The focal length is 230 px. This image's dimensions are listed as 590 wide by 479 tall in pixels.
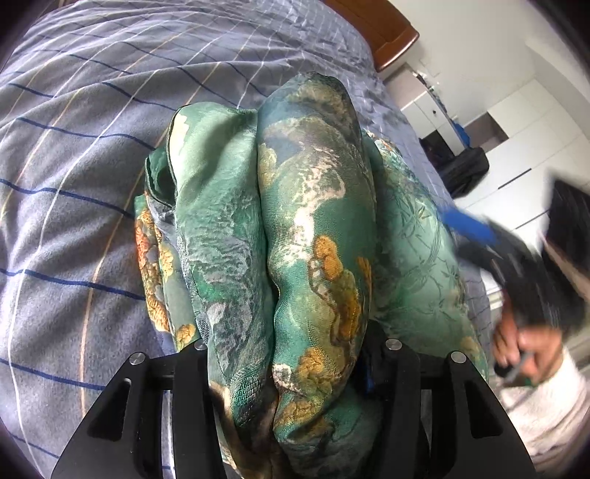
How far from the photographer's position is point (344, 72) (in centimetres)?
61.2

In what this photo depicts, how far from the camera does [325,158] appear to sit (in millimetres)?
70

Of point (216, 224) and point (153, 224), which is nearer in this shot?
point (216, 224)

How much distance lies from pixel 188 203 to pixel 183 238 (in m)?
0.012

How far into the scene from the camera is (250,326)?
6.3cm

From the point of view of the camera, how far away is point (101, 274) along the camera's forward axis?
0.083 m

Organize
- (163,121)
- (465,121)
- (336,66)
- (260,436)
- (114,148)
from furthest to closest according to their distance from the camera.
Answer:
(465,121)
(336,66)
(163,121)
(114,148)
(260,436)

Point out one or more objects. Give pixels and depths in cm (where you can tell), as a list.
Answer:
- large green silky garment (295, 228): 6.8 cm
- grey-blue checked cover (74, 184)

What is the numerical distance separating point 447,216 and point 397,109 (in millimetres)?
1132

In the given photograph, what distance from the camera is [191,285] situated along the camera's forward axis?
6.7cm

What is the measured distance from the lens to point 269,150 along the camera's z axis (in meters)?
0.076

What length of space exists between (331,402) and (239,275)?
5.1 centimetres

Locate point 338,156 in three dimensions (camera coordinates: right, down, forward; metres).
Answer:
(0.015, -0.030, 0.072)

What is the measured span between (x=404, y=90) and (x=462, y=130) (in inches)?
36.92

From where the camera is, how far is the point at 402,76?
135.0 cm

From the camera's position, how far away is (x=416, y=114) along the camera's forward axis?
4.492ft

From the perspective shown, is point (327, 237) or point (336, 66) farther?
point (336, 66)

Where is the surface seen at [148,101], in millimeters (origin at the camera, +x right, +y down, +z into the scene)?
(-115, -114, 127)
